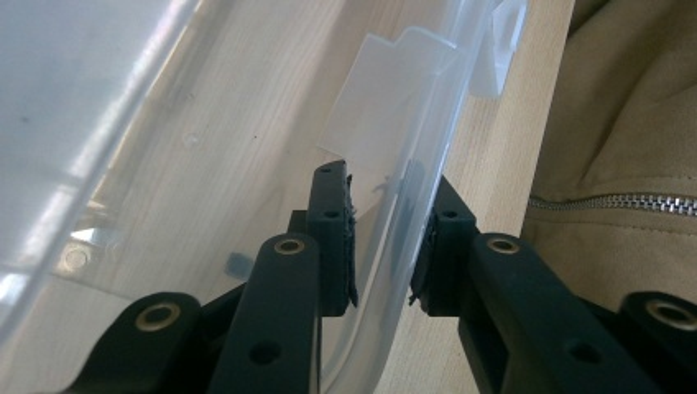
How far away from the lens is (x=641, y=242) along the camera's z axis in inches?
6.15

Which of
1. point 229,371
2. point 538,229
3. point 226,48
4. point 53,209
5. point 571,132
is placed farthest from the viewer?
point 571,132

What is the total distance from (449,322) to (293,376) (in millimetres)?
147

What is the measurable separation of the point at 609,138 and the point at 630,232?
5.4 cm

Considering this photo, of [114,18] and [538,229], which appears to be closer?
[114,18]

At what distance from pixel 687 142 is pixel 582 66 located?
0.093m

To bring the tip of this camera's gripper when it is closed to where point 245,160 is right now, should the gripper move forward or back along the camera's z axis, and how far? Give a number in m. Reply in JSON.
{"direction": "forward", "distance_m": 0.056}

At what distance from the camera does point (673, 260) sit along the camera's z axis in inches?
5.92

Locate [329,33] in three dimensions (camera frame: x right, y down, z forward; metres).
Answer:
(-0.010, -0.083, 0.181)

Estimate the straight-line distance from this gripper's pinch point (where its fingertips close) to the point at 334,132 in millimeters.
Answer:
73

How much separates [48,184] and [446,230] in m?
0.161

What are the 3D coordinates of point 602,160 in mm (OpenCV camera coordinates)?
(131, -19, 182)

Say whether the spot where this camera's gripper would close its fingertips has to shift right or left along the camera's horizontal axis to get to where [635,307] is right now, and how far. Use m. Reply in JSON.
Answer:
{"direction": "right", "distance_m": 0.044}

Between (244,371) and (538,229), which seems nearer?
(244,371)

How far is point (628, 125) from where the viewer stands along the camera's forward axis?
179mm

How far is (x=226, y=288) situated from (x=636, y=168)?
19.5 cm

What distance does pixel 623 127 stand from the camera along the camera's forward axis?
181mm

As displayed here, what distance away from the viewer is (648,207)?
0.515 feet

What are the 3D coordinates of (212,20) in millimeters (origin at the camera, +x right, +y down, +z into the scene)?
(-65, -85, 169)

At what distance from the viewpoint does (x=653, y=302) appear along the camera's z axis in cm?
6.0

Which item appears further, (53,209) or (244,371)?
(53,209)

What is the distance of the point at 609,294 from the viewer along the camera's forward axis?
16.0 centimetres

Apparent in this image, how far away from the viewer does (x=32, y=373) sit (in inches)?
5.38

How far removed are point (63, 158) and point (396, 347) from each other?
168mm

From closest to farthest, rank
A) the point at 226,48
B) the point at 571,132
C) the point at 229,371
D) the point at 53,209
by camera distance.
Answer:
the point at 229,371
the point at 53,209
the point at 226,48
the point at 571,132

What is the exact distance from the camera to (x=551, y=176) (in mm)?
212

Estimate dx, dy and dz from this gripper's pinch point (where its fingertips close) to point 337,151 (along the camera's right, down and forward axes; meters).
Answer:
(-0.010, -0.017, 0.066)
